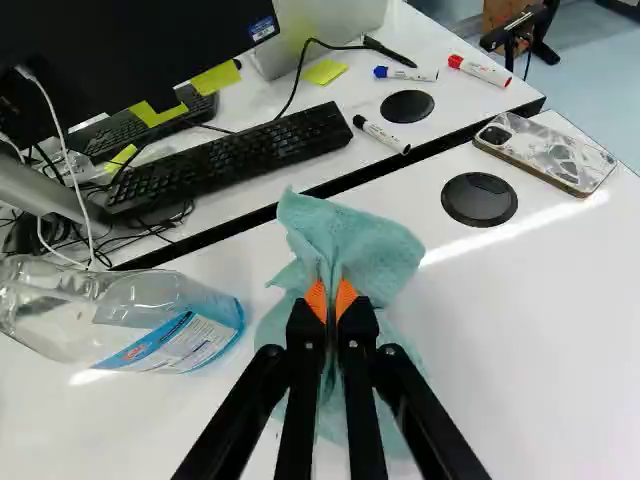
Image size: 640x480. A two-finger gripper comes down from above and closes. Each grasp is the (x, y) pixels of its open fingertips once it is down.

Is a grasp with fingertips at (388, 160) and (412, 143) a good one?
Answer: No

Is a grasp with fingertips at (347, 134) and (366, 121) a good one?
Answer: No

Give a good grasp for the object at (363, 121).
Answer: [[367, 145], [390, 129]]

